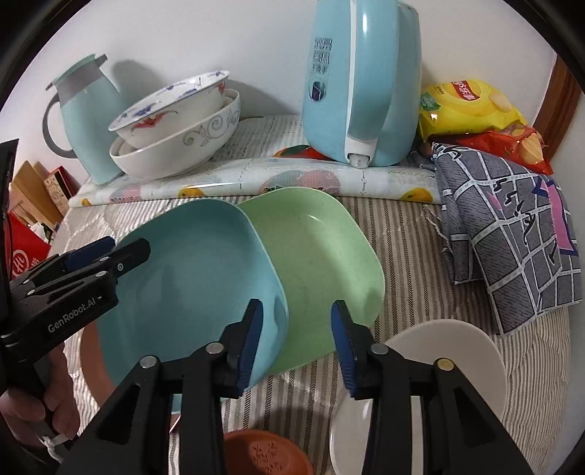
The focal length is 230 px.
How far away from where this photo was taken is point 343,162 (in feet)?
0.767

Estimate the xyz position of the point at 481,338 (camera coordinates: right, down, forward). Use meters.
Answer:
(0.114, 0.055, 0.096)

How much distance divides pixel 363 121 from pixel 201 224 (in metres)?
0.150

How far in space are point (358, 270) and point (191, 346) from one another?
0.453ft

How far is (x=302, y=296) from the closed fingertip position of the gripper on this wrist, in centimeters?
5.1

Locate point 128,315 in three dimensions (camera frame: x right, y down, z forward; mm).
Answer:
(-132, 52, 135)

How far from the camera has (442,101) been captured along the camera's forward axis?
20.3 centimetres

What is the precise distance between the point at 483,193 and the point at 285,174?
7.47 inches

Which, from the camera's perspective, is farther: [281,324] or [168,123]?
[168,123]

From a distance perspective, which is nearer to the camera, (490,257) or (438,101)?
(490,257)

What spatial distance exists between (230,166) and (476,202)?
0.255 metres

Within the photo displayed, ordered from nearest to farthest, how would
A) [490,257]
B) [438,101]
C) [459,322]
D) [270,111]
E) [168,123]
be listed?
[459,322], [490,257], [168,123], [438,101], [270,111]

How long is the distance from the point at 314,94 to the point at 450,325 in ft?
0.779

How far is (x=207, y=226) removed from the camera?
16.1 centimetres

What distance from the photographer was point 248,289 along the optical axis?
0.474ft

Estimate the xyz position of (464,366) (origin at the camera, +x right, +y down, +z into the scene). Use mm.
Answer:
(113, 79, 105)

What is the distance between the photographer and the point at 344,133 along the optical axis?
8.05 inches

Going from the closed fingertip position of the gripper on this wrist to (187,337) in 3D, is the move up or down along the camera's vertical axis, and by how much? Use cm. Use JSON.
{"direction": "down", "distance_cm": 2.6}

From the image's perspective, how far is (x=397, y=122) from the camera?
188 mm

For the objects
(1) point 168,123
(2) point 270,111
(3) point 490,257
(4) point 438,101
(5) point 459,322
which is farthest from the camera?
(2) point 270,111

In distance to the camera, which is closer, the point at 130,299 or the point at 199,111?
the point at 130,299

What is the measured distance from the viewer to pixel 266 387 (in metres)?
0.146

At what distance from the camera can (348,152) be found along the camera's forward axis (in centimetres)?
21.8

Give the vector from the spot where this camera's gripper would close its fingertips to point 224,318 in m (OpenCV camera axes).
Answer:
(-0.051, 0.011, 0.013)

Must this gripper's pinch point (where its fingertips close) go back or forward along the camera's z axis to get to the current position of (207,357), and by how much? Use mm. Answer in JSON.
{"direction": "back", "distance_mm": 59}

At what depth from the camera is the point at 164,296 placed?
15.0 cm

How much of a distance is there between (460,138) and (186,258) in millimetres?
353
